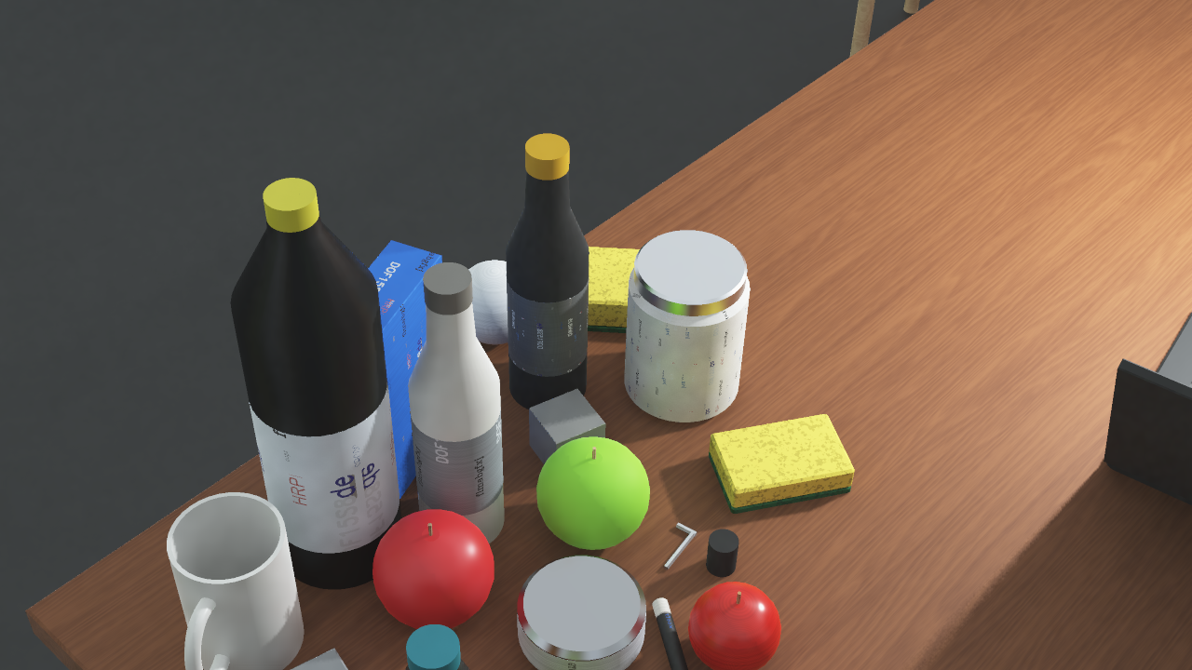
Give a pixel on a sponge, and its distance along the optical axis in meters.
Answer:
(780, 463), 1.131 meters

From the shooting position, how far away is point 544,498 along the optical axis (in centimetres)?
107.2

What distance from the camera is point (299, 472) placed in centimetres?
99.1

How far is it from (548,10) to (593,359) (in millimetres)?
1956

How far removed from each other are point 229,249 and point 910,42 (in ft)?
4.39

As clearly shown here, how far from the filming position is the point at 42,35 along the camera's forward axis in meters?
2.98

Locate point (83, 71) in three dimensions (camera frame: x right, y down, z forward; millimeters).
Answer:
(-950, -489, 2900)

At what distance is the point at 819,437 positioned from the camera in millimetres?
1151

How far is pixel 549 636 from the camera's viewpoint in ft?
3.30

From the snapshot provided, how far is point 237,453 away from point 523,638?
4.233 ft

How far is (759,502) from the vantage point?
1126mm

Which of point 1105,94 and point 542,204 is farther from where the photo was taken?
point 1105,94

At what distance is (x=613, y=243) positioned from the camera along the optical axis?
134.4 cm

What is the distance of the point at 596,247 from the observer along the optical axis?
4.396ft

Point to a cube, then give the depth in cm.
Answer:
(562, 422), 113.5 cm

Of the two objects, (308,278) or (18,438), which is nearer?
(308,278)

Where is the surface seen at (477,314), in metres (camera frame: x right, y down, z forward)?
(-0.092, -0.016, 1.208)

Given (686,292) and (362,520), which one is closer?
(362,520)

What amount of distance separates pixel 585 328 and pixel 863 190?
36.8 cm
